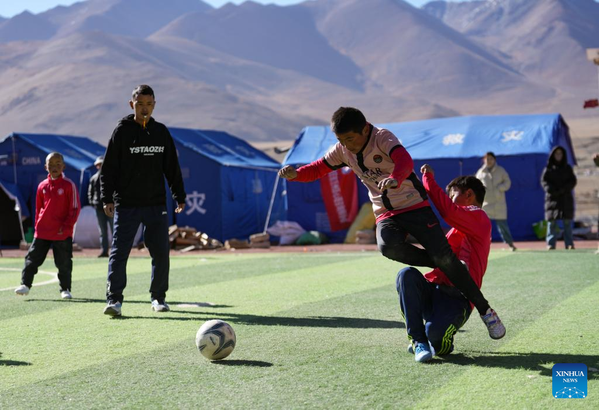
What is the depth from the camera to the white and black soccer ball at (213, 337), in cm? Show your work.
Edge pixels: (215, 319), (215, 360)
Actual size across the line of sight ≈ 27.5 cm
Size in pixels = 360 − 319 = 41 px
Focal length ≈ 780 px
Distance = focal length × actual size ÷ size in pixels = 780 × 27.5 ÷ 41 = 523.2 cm
